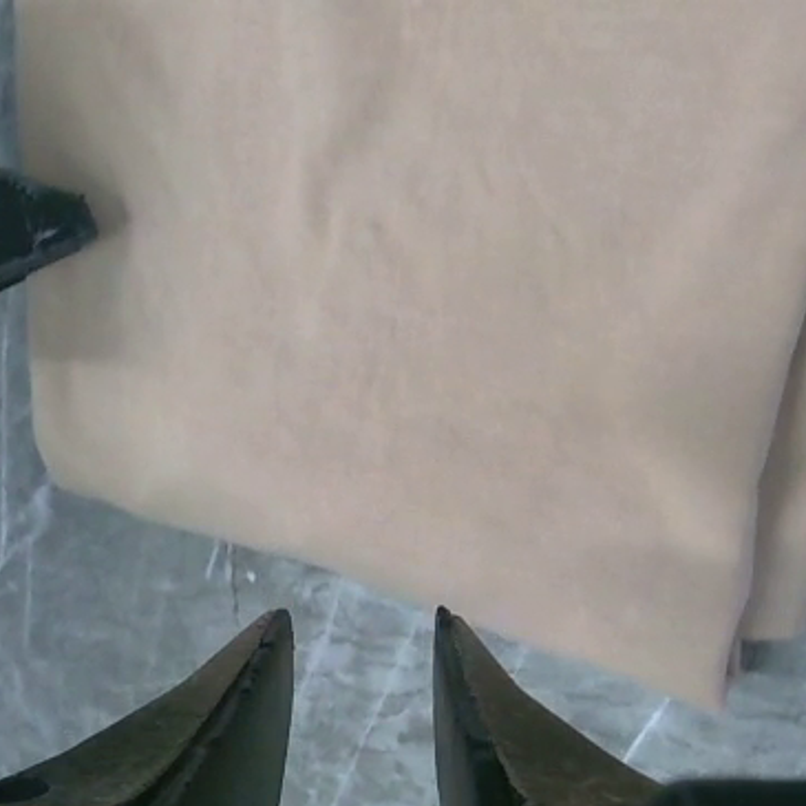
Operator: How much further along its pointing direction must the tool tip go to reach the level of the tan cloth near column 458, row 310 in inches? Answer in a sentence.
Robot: The forward distance from the fingertips along the gripper's axis to the tan cloth is 3.5 in.
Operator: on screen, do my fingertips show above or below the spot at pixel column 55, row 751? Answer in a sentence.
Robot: In the frame, the fingertips are above the spot at pixel column 55, row 751.
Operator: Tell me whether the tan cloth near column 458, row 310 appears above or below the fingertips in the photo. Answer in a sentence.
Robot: In the photo, the tan cloth near column 458, row 310 is above the fingertips.
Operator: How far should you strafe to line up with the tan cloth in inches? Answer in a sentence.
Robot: Laterally, the tan cloth lies away from the gripper tips by 0.8 in right.
